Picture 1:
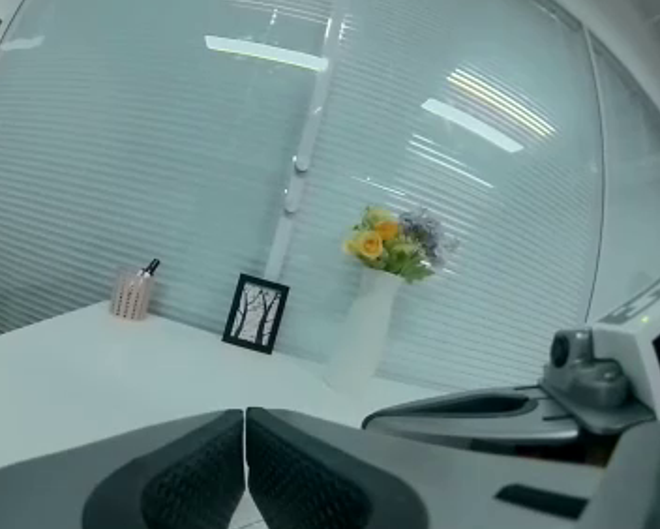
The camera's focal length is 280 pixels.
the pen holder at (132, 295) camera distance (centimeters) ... 46.3
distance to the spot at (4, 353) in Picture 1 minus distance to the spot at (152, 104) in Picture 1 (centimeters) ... -37.7
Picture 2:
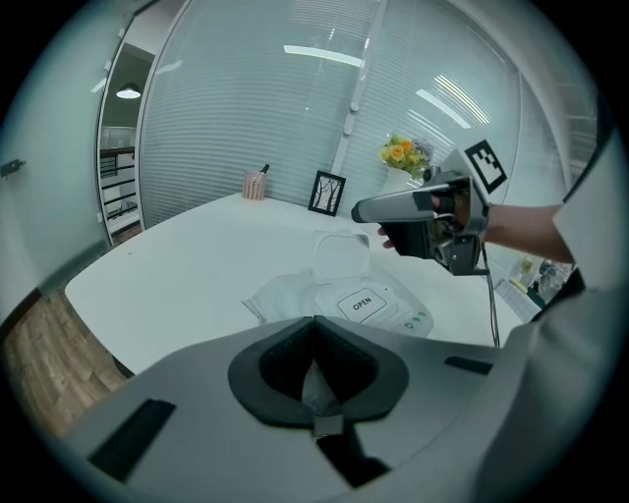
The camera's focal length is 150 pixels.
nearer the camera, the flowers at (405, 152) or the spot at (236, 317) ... spot at (236, 317)
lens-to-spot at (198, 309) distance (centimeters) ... 12.2
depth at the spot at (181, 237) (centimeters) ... 20.8
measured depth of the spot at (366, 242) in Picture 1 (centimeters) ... 48.5
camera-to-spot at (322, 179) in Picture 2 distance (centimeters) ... 52.8
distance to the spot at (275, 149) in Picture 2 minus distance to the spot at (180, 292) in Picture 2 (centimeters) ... 37.9
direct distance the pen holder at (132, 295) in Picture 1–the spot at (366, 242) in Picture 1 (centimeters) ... 45.9
